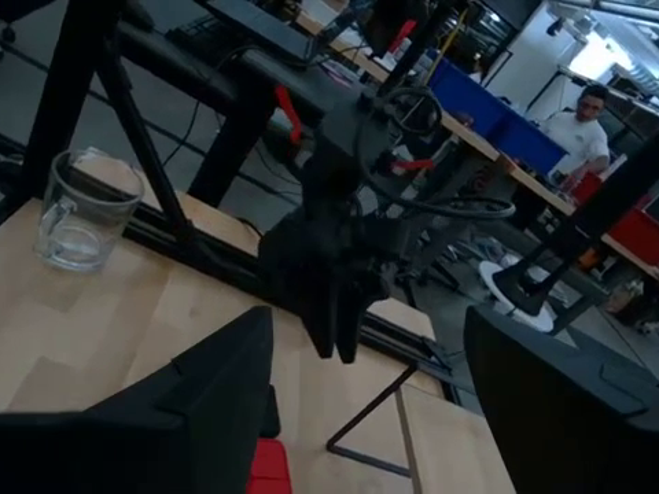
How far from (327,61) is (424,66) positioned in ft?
4.22

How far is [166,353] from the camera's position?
53.6 cm

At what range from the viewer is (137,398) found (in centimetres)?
6.2

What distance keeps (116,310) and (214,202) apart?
64.2 cm

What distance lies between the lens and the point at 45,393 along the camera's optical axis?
423mm

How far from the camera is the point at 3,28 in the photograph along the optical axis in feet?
7.54

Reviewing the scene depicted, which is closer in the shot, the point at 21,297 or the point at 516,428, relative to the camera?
the point at 516,428

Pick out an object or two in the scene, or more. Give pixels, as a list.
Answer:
- person (581, 124)
- glass mug (85, 207)

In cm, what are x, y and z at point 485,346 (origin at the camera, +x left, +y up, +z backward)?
(-3.3, -2.1, -9.4)

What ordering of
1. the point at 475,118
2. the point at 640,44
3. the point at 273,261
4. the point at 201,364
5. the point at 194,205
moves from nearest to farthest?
1. the point at 201,364
2. the point at 273,261
3. the point at 194,205
4. the point at 475,118
5. the point at 640,44

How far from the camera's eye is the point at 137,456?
0.05m

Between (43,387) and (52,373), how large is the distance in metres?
0.02

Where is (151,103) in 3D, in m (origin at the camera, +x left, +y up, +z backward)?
(1.046, 0.844, -2.612)

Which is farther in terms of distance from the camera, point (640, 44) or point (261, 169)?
point (640, 44)

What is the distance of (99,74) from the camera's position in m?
0.53

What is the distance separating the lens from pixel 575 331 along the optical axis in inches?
150.62

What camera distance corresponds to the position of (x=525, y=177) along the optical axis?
2.44 meters

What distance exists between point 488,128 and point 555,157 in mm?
441
